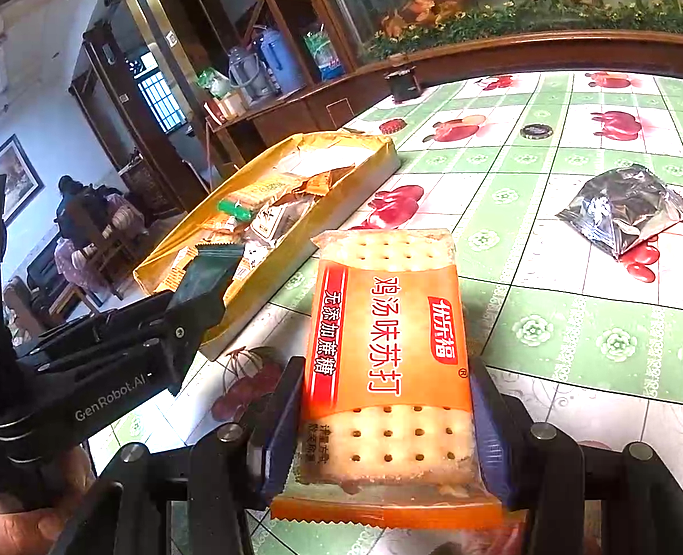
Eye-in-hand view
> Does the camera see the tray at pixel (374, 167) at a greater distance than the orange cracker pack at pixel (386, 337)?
yep
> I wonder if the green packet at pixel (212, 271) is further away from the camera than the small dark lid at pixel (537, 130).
nope
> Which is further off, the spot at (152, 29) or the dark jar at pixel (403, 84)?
the spot at (152, 29)
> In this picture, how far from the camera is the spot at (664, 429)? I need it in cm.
9.4 centimeters
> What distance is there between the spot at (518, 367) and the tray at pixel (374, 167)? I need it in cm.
25.4 centimeters
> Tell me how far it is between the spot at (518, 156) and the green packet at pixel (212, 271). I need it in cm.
29.0 centimeters
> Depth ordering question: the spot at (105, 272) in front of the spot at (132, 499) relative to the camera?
nope
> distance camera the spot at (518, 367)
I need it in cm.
15.8 centimeters
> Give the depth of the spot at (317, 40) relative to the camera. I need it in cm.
131.3 centimeters
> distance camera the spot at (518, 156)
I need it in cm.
29.7 centimeters
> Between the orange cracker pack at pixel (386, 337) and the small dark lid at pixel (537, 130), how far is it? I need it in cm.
33.6 centimeters
